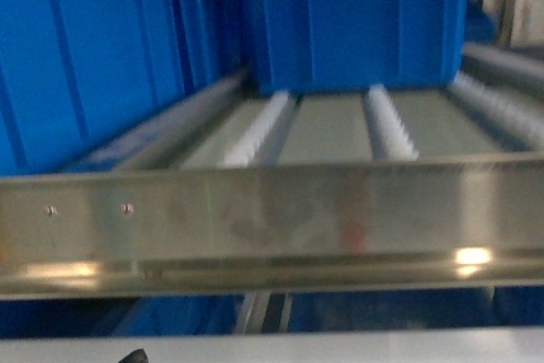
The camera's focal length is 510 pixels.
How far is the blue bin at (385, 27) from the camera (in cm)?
79.7
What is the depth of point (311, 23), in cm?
77.9
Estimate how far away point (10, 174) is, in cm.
38.4
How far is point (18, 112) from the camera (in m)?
0.381
